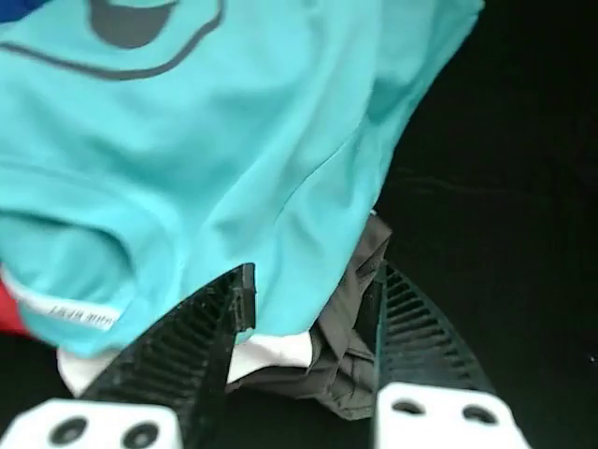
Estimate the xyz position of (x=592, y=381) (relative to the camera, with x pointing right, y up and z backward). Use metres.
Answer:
(0.183, -0.098, -0.255)

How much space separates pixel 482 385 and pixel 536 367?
224 mm

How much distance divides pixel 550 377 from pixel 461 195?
12.5 cm

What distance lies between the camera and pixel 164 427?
72 mm

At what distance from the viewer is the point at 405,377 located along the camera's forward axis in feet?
0.28

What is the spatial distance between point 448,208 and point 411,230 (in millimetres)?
27

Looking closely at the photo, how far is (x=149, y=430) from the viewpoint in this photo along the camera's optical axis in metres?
0.07

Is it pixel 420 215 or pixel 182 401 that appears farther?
pixel 420 215

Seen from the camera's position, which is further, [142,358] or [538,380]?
[538,380]

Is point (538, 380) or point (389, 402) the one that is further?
point (538, 380)

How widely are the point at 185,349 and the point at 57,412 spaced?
2.8 centimetres

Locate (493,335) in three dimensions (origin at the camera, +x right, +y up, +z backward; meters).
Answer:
(0.129, -0.073, -0.269)

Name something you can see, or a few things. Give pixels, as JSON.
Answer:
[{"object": "teal shirt", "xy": [233, 140]}]

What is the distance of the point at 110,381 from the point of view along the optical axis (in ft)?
0.28

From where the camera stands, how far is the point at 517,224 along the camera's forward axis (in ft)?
0.88

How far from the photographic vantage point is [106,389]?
83mm

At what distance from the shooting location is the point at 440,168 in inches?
10.71

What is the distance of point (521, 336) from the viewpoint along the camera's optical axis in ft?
0.88
